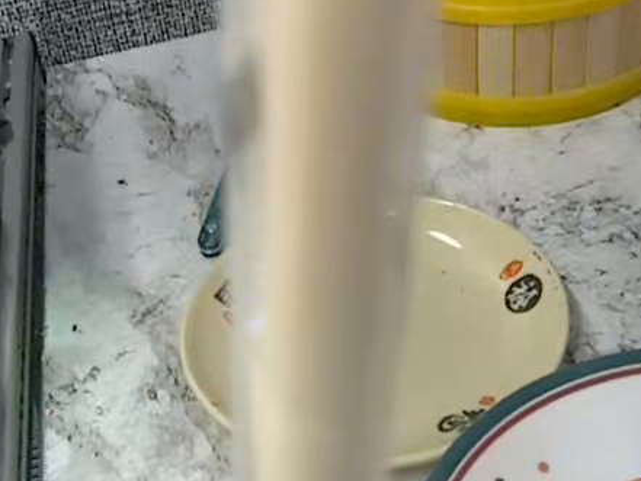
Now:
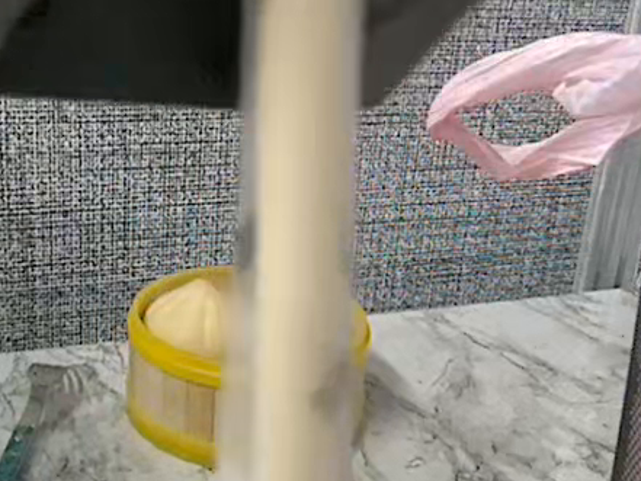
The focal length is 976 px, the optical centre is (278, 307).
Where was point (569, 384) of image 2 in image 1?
out of view
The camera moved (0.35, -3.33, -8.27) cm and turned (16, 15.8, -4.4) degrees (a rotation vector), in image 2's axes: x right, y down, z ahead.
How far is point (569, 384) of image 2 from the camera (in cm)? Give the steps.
In image 1: out of view, so can't triangulate
Depth by eye ≈ 76.0 cm
